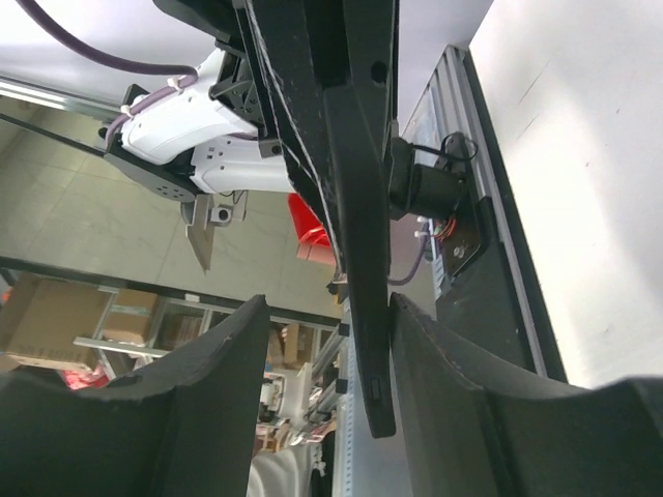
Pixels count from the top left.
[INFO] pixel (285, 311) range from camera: 107 inches
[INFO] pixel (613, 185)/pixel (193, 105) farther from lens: pixel (193, 105)
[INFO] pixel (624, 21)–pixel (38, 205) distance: 126 inches
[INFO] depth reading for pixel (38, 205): 105 inches
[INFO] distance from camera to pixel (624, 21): 12 inches
